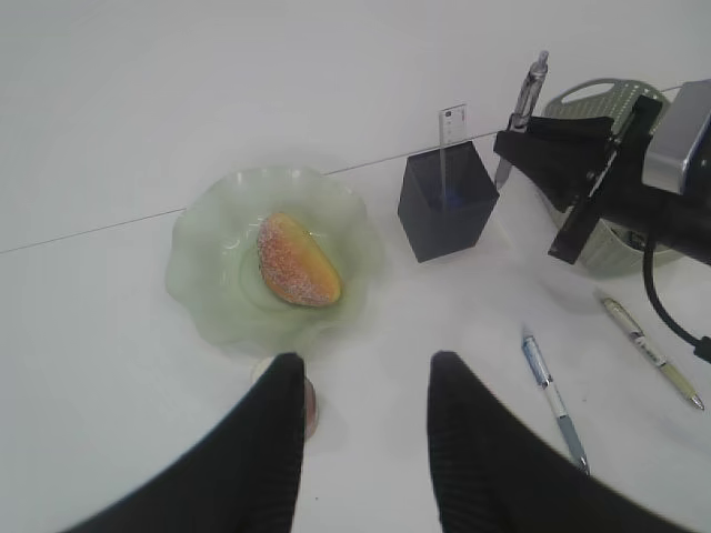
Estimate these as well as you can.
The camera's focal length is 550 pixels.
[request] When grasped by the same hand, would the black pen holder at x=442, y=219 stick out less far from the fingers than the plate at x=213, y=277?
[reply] yes
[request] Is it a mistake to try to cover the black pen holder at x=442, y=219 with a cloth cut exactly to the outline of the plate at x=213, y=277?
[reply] no
